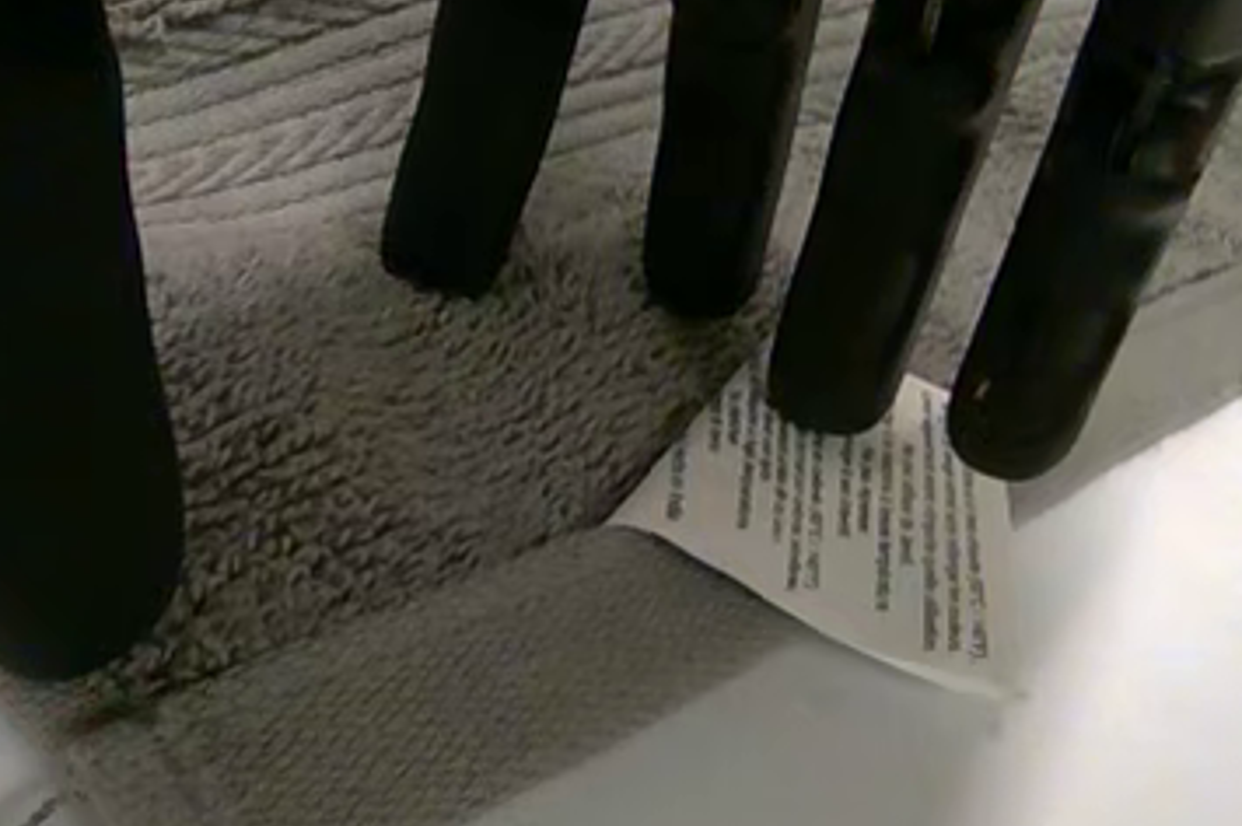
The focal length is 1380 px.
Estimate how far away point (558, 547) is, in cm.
14.7
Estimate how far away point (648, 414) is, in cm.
16.5
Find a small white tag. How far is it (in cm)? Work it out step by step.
Location: (876, 537)
Endpoints: (699, 416), (1006, 577)
Size in the image = √((1006 - 699)² + (577 - 416)²) = 347 px
True size ≈ 4.1 cm
Depth = focal length · true size / size in the image = 1380 · 4.1 / 347 = 16.3 cm
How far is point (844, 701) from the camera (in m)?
0.142
